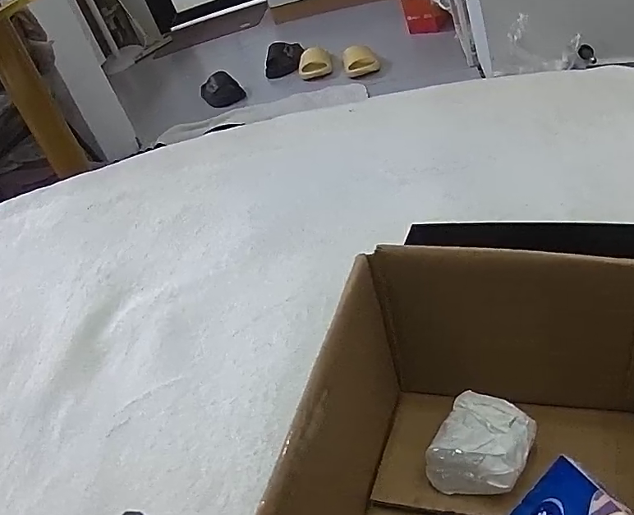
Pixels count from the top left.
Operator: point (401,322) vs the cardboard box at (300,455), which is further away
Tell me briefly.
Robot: Point (401,322), it's more distant.
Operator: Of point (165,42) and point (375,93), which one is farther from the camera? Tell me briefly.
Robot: The more distant is point (165,42).
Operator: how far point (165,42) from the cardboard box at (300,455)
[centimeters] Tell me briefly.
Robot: They're about 298.3 cm apart.
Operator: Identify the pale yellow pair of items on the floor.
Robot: They are a pair of slip-on sandals.
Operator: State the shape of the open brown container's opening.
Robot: Rectangular
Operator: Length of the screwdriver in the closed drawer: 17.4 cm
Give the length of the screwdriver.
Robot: 17.4 cm
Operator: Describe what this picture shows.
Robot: An open brown box holding a crumpled white item and a blue package sits on a white fuzzy surface, with footwear on the grey floor beyond.
